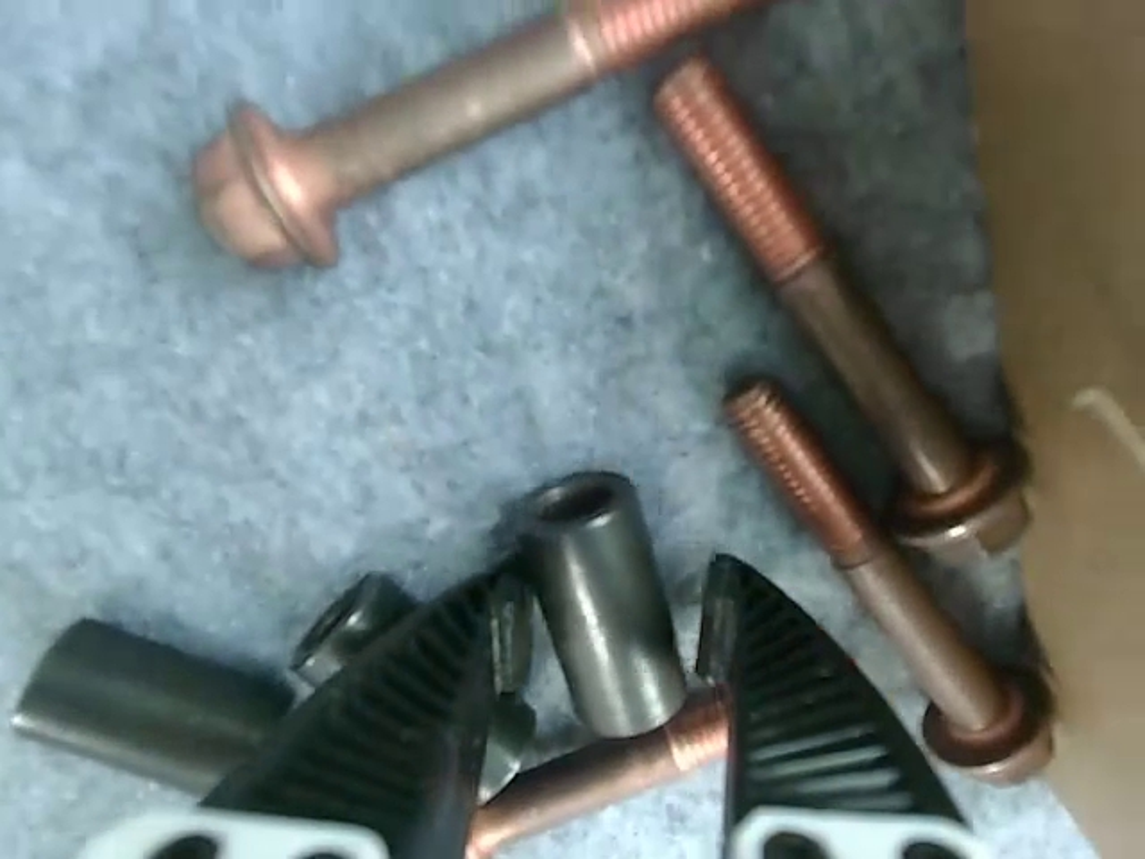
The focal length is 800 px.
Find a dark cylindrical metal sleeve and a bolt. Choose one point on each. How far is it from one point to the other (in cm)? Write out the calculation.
Dark cylindrical metal sleeve: pixel (113, 697), depth ≈ 11.4 cm
Bolt: pixel (959, 510), depth ≈ 10.8 cm
Difference in the image plane ≈ 11.9 cm
Depth difference = 11.4 - 10.8 = 0.6 cm
Straight-line distance = sqrt(difference in the image plane^2 + depth difference^2) = sqrt(11.9^2 + 0.6^2) = 11.9 cm
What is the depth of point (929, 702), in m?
0.133
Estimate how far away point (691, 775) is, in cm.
13.7
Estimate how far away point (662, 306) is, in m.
0.110
